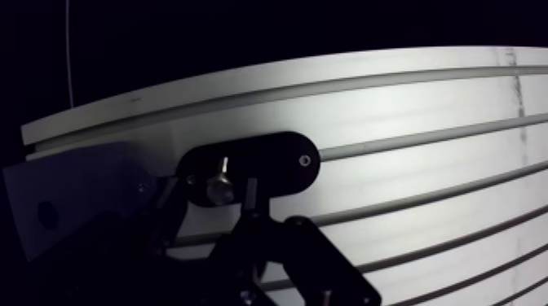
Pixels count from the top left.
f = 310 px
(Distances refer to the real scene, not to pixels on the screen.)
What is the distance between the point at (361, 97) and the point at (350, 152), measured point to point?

~4.3 centimetres

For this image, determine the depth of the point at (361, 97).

~22.5 centimetres

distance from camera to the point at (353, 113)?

~22.6 centimetres

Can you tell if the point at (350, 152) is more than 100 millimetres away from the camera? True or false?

true

